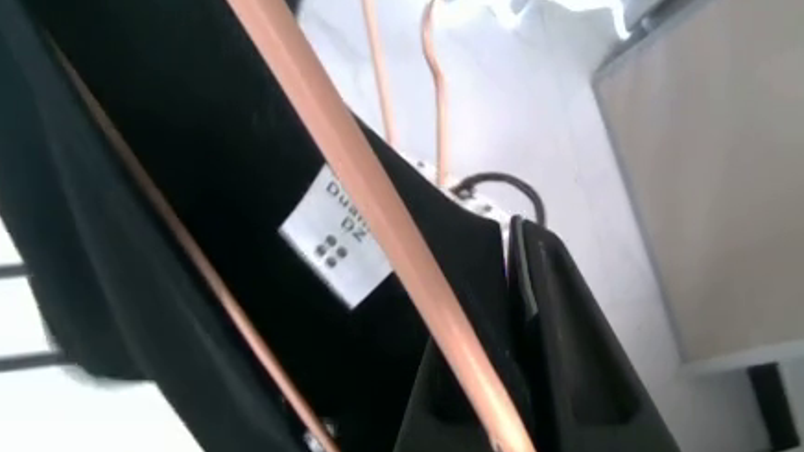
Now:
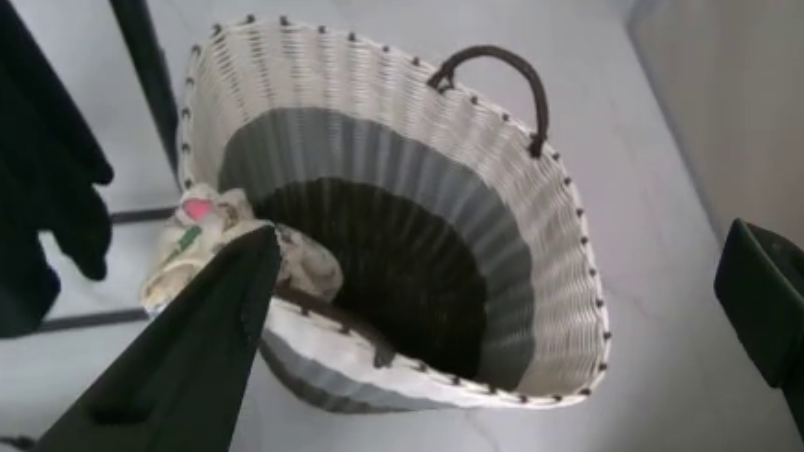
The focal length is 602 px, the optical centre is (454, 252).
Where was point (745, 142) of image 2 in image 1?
[686, 203]
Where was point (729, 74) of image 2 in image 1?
[677, 143]
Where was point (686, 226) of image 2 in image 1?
[632, 266]
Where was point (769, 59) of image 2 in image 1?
[710, 138]
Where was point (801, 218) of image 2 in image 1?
[724, 272]
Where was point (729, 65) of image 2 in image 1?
[677, 135]
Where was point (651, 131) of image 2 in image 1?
[608, 181]
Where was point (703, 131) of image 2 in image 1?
[652, 187]
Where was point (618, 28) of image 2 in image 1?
[586, 84]
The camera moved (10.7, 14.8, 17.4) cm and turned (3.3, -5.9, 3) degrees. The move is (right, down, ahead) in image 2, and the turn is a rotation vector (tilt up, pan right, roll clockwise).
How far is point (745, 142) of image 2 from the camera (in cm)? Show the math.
Same point in image 1: (686, 203)
Lens distortion: small
With the camera's turn undone = (686, 203) rotated by (-3.3, 5.9, -3) degrees = (757, 222)
Shift in y = 222 − 142 = 80 px
Pixels from centre = 222 − 252 = -30 px
Depth = (focal length × move down − pixels from centre × move ahead) / shift = (602 × 14.8 − (-30) × 17.4) / 80 = (8909.6 − (-522)) / 80 = 9431.6 / 80 = 117.9 cm
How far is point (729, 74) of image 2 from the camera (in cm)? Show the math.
Same point in image 1: (677, 143)
Lens distortion: small
With the camera's turn undone = (677, 143) rotated by (-3.3, 5.9, -3) degrees = (743, 161)
Shift in y = 161 − 74 = 87 px
Pixels from centre = 161 − 252 = -91 px
Depth = (focal length × move down − pixels from centre × move ahead) / shift = (602 × 14.8 − (-91) × 17.4) / 87 = (8909.6 − (-1583.4)) / 87 = 10493 / 87 = 120.6 cm
